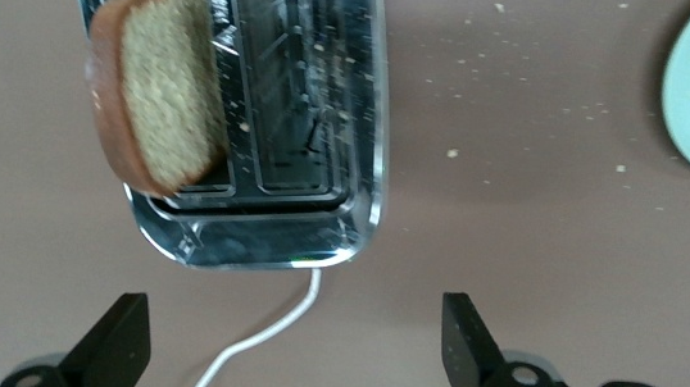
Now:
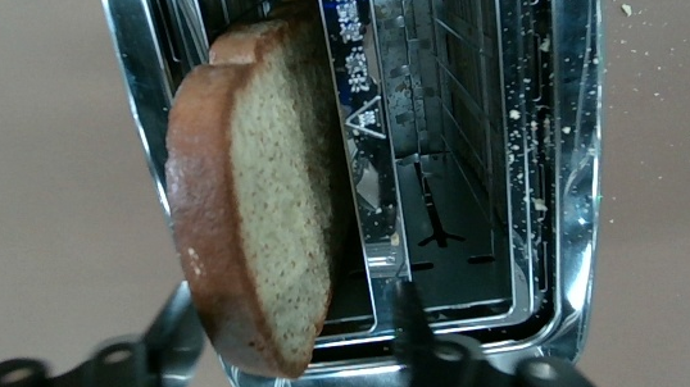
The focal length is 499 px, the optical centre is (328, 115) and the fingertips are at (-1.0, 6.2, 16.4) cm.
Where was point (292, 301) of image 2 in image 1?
[164, 148]
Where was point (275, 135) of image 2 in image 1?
[164, 43]
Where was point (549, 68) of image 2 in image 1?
[339, 18]
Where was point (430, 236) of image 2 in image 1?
[297, 150]
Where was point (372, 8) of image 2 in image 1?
out of view
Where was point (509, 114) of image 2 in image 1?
[314, 46]
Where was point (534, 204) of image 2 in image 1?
[338, 113]
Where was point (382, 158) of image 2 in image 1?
[236, 69]
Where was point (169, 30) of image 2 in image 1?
out of view
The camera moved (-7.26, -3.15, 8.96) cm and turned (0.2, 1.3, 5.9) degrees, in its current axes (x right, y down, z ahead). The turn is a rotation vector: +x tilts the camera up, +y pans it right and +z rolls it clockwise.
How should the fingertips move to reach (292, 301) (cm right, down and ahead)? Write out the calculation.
Match in image 1: (164, 148)
Lens distortion: small
With the camera's turn undone = (164, 148) rotated by (-0.2, -1.3, -5.9) degrees = (156, 167)
Parallax in x = 156 - 292 = -136 px
Pixels from centre = 156 - 328 = -172 px
Depth = (focal length * move right - pixels from centre * move ahead) / parallax = (499 * (-7.26) - (-172) * 8.96) / (-136) = (-3622.74 - (-1541.12)) / (-136) = -2081.62 / (-136) = 15.3 cm
Right of the camera = (x - centre x) * depth / focal length = (292 - 328) * 15.3 / 499 = -1.1 cm
Down from the camera = (y - centre y) * depth / focal length = (301 - 115) * 15.3 / 499 = 5.7 cm
Offset = (right, down, depth) - fingertips = (-1.1, 5.7, 15.3) - (-1.0, 6.2, 16.4) = (-0.1, -0.5, -1.1) cm
Between the fingers? yes
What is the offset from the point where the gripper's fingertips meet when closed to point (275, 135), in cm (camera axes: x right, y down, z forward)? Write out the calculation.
Match in image 1: (164, 43)
Lens distortion: small
With the camera's turn undone = (164, 43) rotated by (-0.2, -1.3, -5.9) degrees = (145, 62)
Parallax in x = 145 - 275 = -130 px
Pixels from centre = 145 - 328 = -183 px
Depth = (focal length * move right - pixels from centre * move ahead) / parallax = (499 * (-7.26) - (-183) * 8.96) / (-130) = (-3622.74 - (-1639.68)) / (-130) = -1983.06 / (-130) = 15.3 cm
Right of the camera = (x - centre x) * depth / focal length = (275 - 328) * 15.3 / 499 = -1.6 cm
Down from the camera = (y - centre y) * depth / focal length = (135 - 115) * 15.3 / 499 = 0.6 cm
Offset = (right, down, depth) - fingertips = (-1.6, 0.6, 15.3) - (-1.0, 6.2, 16.4) = (-0.6, -5.6, -1.1) cm
Between the fingers? no
